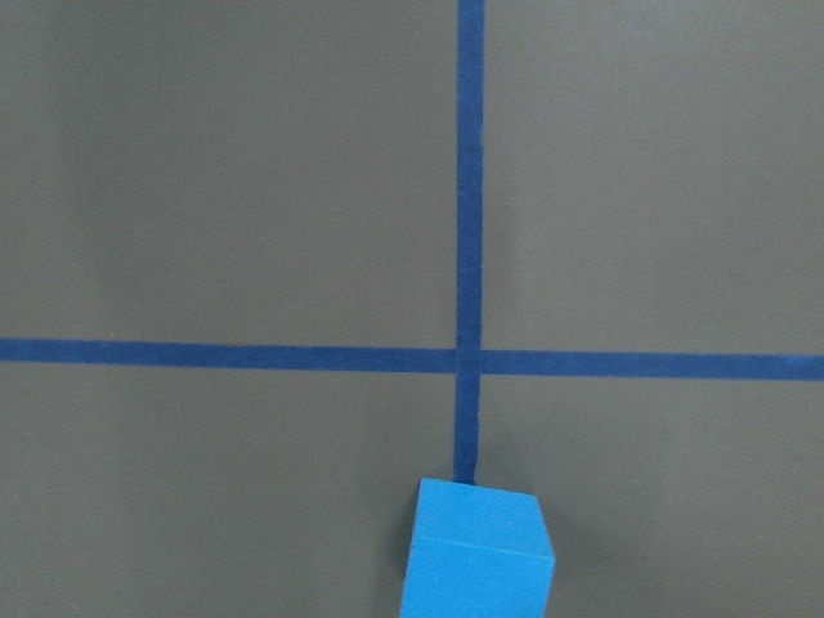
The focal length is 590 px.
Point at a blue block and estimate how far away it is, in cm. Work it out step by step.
Pixel: (482, 559)
Edge pixels: (411, 547), (552, 570)
Apparent span = √((552 − 411)² + (570 − 547)²) = 143 px
True span ≈ 4.6 cm
Distance = focal length × true span / apparent span = 590 × 4.6 / 143 = 19.0 cm
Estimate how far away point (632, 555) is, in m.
0.243
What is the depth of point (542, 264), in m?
0.231
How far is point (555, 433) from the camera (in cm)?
23.9
